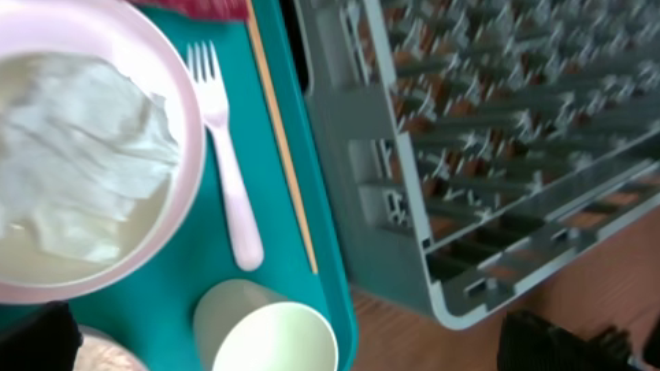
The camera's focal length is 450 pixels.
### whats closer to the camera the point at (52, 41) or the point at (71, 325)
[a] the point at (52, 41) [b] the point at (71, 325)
[b] the point at (71, 325)

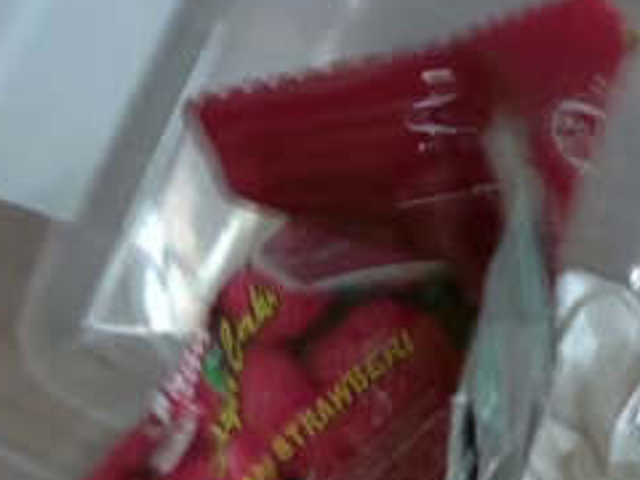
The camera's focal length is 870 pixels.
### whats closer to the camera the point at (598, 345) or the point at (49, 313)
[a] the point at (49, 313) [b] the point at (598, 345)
[b] the point at (598, 345)

